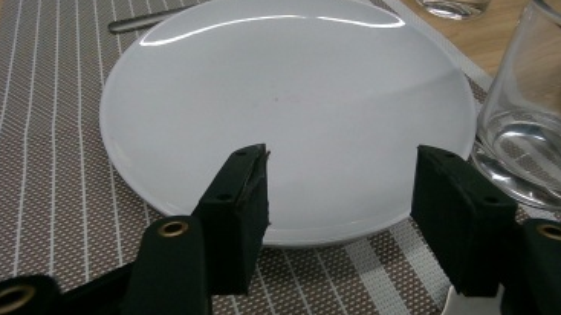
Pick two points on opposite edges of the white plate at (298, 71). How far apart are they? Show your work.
Physical size ≈ 18.8 cm
Edge pixels: (101, 118), (474, 118)
Size in the image = 474 − 101 = 373 px
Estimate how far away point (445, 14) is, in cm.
27.2
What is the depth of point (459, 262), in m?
0.072
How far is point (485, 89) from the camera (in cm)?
21.8
